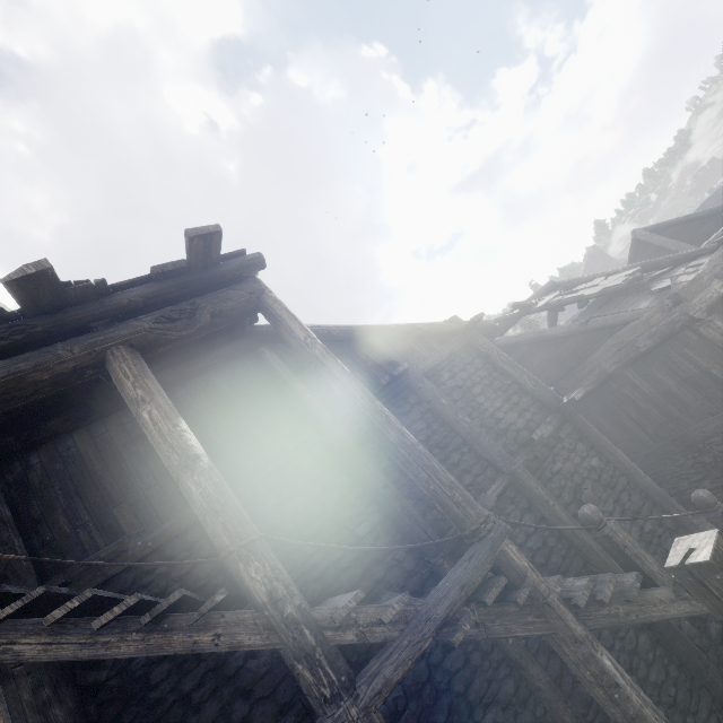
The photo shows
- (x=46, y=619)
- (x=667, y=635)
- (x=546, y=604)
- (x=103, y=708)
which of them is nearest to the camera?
(x=46, y=619)

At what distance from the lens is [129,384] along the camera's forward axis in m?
4.48

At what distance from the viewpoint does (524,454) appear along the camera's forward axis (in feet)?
25.2

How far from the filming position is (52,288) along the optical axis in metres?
4.33

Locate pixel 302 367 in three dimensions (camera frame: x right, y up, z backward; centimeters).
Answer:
(-129, -14, -789)

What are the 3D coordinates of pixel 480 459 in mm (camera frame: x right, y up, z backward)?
(2473, -2027, -7500)

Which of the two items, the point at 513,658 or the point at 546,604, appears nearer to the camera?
the point at 546,604

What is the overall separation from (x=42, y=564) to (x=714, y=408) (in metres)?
13.7

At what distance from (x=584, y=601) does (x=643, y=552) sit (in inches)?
52.7

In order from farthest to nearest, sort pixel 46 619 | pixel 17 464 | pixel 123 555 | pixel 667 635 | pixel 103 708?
pixel 667 635, pixel 17 464, pixel 123 555, pixel 103 708, pixel 46 619

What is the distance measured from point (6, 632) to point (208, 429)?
369 cm

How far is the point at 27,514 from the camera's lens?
530 centimetres

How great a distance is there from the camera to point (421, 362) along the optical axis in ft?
28.4

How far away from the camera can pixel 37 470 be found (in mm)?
5641

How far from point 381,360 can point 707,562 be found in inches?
262

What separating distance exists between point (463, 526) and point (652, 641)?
4.92 meters

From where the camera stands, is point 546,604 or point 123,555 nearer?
point 546,604

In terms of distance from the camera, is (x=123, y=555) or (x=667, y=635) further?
(x=667, y=635)

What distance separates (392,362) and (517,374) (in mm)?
3215

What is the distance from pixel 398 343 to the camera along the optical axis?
29.4 feet

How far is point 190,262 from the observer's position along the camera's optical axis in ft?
17.3

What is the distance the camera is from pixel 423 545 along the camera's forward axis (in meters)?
4.29

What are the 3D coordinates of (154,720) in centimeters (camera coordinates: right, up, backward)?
(-254, -439, -443)
